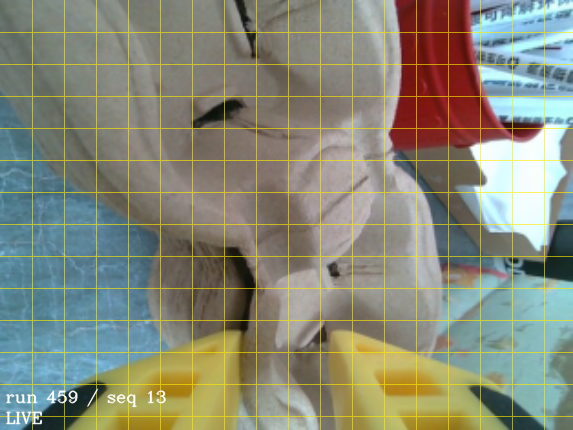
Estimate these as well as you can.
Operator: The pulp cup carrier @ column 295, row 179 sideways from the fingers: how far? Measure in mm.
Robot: 2 millimeters right.
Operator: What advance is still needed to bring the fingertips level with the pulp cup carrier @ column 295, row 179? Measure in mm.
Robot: 14 millimeters.
